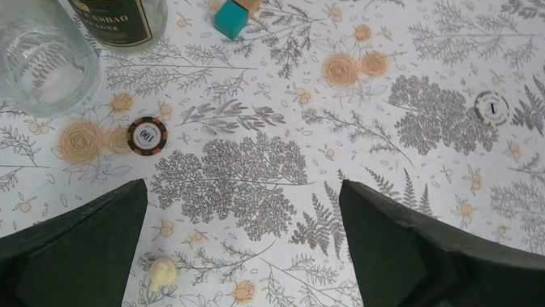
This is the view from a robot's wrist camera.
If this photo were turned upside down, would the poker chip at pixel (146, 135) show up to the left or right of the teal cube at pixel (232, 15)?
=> Right.
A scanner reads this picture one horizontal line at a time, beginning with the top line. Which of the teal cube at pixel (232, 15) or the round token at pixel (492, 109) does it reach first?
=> The teal cube.
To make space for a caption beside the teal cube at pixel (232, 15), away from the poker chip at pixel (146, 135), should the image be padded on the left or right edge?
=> Right.
